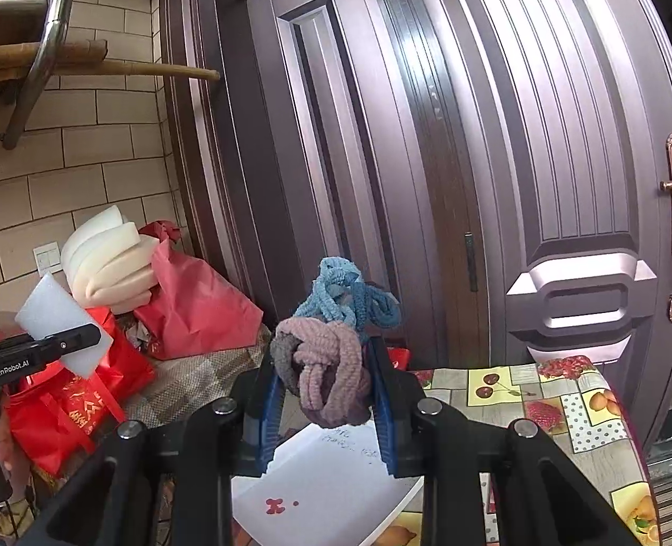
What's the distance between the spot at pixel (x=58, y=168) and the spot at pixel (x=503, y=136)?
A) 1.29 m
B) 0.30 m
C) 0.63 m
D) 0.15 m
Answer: A) 1.29 m
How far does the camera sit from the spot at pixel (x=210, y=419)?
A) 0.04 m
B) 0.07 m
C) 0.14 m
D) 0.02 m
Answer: B) 0.07 m
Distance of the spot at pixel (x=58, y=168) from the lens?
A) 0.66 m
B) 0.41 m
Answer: A) 0.66 m
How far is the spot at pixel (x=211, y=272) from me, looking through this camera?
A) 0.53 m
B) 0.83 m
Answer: B) 0.83 m
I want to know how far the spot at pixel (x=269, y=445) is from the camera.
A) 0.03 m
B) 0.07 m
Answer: B) 0.07 m
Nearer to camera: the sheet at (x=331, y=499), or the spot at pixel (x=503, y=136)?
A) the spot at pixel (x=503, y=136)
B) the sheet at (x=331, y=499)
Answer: B) the sheet at (x=331, y=499)
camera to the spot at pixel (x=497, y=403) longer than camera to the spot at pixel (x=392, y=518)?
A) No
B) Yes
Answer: B) Yes
